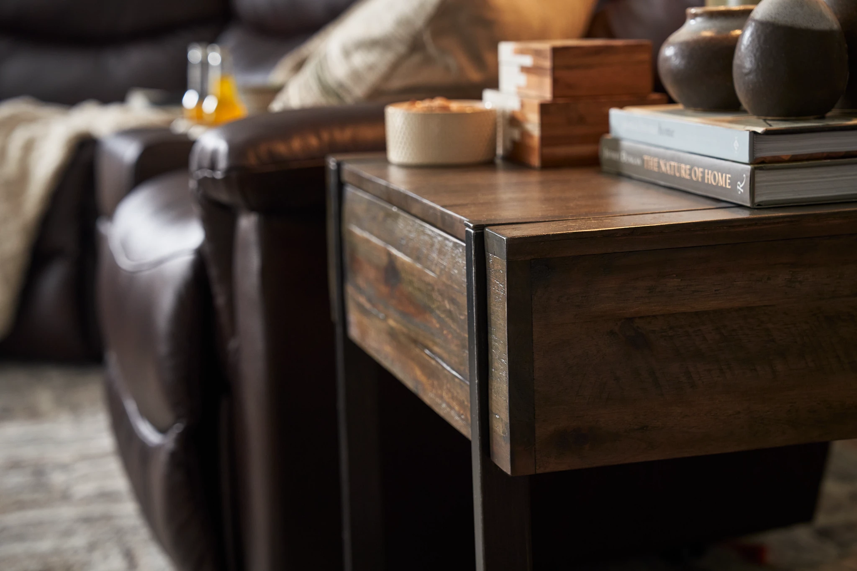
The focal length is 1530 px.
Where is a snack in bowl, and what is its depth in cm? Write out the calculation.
Pixel: (440, 132)
Endpoints: (386, 133), (496, 132)
Span in pixels = sqrt((496 - 386)^2 + (133 - 132)^2) = 110 px
True span ≈ 10.6 cm
Depth = focal length * true span / span in pixels = 1530 * 10.6 / 110 = 147.4 cm
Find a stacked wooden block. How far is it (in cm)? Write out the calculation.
Pixel: (567, 96)
Endpoints: (499, 130), (650, 57)
Span in pixels = sqrt((650 - 499)^2 + (130 - 57)^2) = 168 px
True span ≈ 16.2 cm
Depth = focal length * true span / span in pixels = 1530 * 16.2 / 168 = 147.5 cm
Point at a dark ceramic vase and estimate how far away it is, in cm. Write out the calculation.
Pixel: (704, 58)
Endpoints: (688, 108), (719, 7)
Span in pixels = sqrt((719 - 688)^2 + (108 - 7)^2) = 106 px
True span ≈ 9.2 cm
Depth = focal length * true span / span in pixels = 1530 * 9.2 / 106 = 132.8 cm
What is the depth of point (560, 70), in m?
1.462
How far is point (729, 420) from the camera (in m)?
1.170
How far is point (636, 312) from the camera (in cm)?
113.6
